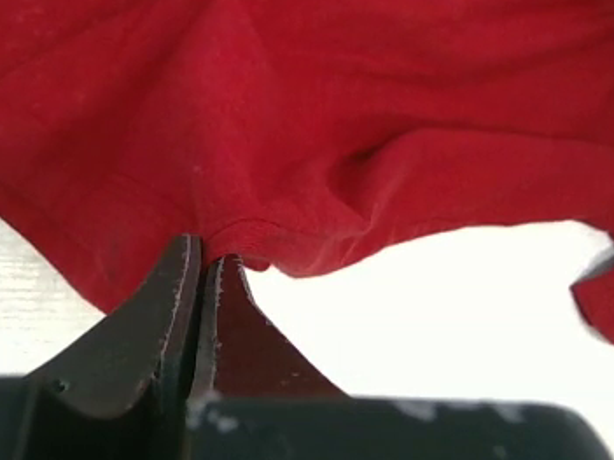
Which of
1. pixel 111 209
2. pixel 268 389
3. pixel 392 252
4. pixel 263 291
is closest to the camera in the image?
pixel 268 389

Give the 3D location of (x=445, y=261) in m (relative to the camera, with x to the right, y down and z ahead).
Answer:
(0.070, 0.016, 0.367)

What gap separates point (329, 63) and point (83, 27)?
0.366 ft

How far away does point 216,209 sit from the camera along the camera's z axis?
246mm

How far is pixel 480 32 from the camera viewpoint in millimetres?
340

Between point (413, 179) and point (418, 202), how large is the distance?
0.012 meters

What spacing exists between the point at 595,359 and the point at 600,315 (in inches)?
1.26

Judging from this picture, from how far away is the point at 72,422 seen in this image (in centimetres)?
4.0

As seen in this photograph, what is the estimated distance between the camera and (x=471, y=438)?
34 mm

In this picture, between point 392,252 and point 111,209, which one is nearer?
point 111,209

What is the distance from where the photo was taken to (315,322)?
1.093 ft

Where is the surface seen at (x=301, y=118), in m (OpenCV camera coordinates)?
(-0.003, -0.049, 0.300)

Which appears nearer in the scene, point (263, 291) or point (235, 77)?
point (235, 77)

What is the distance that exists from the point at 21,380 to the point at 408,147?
0.298 metres

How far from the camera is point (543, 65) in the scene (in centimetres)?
37.0

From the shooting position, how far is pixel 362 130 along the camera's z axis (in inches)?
12.54

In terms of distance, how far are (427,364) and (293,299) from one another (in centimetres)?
9.3

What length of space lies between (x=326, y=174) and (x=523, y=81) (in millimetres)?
134

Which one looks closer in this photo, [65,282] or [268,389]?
[268,389]

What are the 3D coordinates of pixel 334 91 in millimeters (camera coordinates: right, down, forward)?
(12, -62, 310)

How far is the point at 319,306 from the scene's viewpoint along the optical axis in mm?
332

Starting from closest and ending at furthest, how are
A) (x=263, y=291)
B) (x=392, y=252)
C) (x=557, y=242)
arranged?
(x=263, y=291)
(x=392, y=252)
(x=557, y=242)

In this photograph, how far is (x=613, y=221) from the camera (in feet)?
1.360
